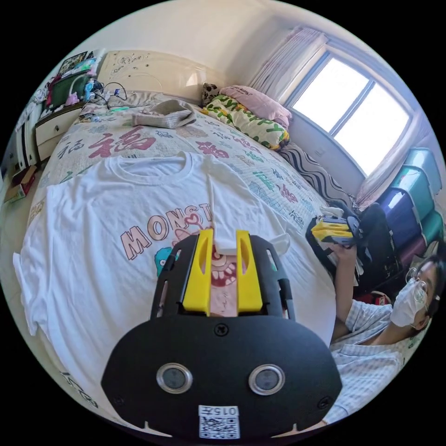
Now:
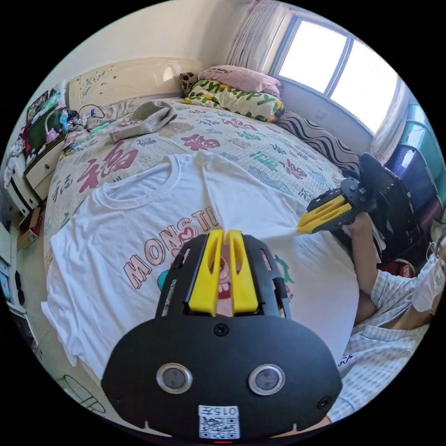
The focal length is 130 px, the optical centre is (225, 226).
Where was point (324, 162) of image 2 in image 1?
[314, 194]
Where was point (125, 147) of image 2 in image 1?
[143, 133]
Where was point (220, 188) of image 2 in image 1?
[226, 191]
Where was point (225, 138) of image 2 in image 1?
[233, 153]
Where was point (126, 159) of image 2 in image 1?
[143, 143]
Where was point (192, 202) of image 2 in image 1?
[200, 195]
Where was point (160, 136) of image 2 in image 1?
[177, 134]
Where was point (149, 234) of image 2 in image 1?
[156, 211]
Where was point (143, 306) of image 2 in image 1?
[132, 280]
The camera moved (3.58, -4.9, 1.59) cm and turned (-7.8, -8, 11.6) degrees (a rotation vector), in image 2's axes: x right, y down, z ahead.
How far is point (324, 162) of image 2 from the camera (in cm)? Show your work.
Match in image 1: (314, 194)
Lens distortion: too large to triangulate
Estimated depth ~ 75.8 cm
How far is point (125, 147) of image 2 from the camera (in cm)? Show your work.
Match in image 1: (143, 133)
Lens distortion: too large to triangulate
Estimated depth ~ 34.4 cm
